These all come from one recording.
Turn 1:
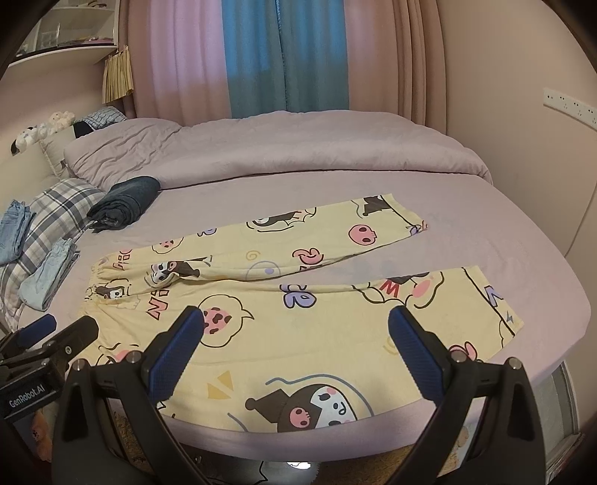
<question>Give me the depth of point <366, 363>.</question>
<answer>21.3 centimetres</answer>
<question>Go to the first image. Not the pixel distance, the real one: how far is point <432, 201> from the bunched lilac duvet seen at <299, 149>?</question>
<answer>40.4 centimetres</answer>
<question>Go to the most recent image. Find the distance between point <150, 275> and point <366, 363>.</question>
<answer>34.1 centimetres</answer>
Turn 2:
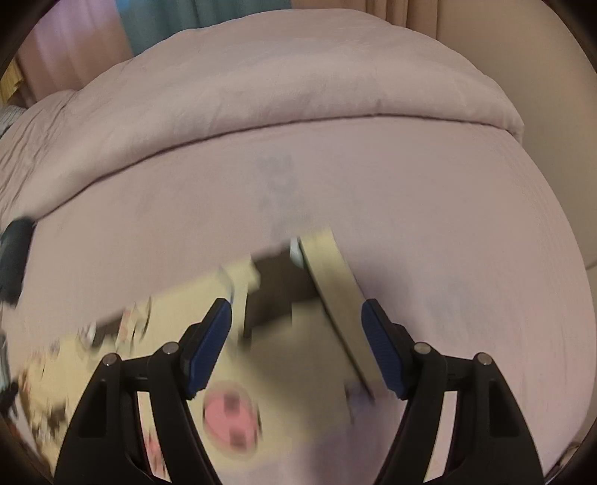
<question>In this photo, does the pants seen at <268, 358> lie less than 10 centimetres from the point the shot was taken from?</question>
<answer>no</answer>
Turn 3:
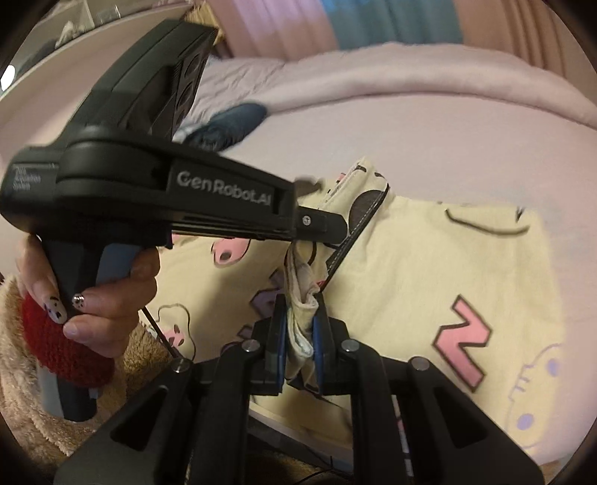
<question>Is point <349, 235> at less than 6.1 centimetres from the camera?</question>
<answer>no</answer>
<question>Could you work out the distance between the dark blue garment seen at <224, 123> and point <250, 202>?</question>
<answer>58.3 centimetres</answer>
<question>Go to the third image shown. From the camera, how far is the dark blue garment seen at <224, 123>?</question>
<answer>52.5 centimetres</answer>
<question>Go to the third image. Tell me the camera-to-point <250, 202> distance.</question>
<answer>6.6 centimetres</answer>
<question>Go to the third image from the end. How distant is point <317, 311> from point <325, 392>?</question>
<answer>10.5 centimetres</answer>
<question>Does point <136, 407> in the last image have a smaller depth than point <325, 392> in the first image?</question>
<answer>yes</answer>
